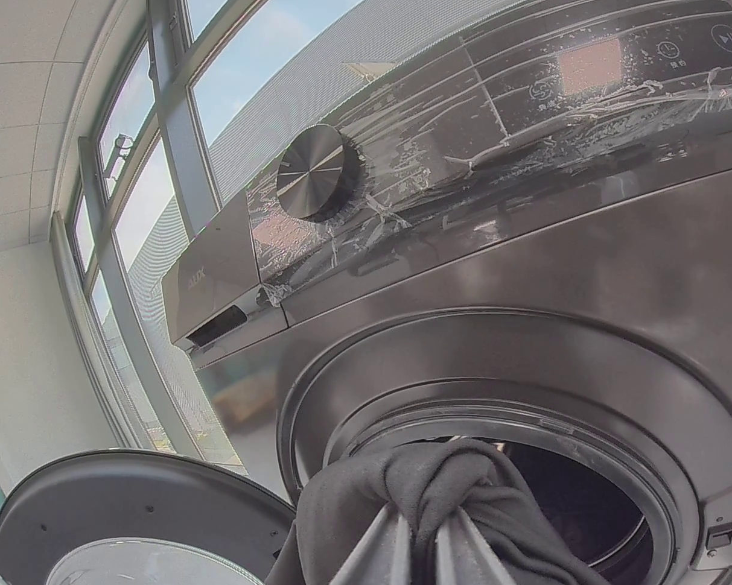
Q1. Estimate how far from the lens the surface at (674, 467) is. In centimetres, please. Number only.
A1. 11.7

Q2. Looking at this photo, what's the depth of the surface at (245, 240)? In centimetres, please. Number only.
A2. 25.0

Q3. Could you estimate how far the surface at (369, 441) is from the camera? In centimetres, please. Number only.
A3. 23.4

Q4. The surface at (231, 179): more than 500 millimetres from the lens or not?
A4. yes

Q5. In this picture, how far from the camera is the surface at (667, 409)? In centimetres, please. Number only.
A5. 11.7

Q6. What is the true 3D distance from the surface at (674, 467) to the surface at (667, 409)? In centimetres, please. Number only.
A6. 5.0

